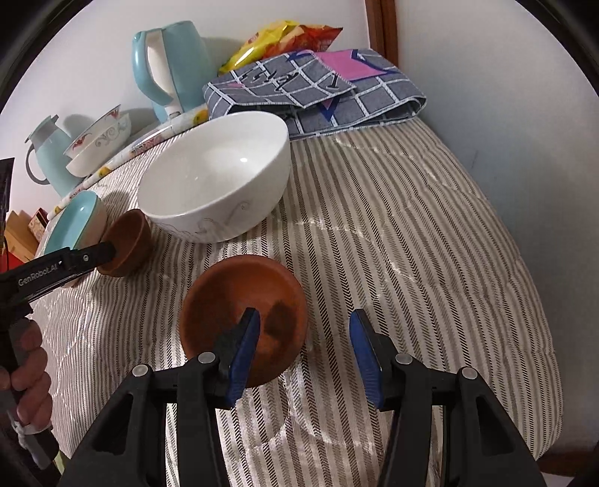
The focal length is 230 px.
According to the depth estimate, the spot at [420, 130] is 0.22m from the camera.
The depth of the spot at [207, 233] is 0.13m.
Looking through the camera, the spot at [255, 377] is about 0.09m away.
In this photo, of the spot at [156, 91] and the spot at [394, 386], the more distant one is the spot at [156, 91].
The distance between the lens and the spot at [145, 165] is 0.28m.
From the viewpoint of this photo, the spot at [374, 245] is 0.15m away.
